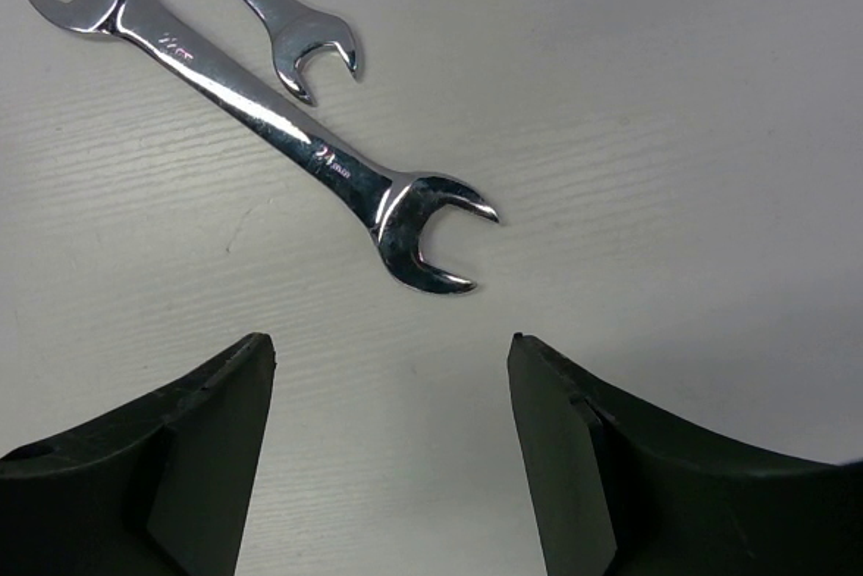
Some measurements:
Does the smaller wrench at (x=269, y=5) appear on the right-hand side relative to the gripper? No
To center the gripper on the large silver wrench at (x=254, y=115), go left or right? left
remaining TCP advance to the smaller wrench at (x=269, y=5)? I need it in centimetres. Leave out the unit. 14.7
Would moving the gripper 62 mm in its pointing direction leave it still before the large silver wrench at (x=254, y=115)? Yes
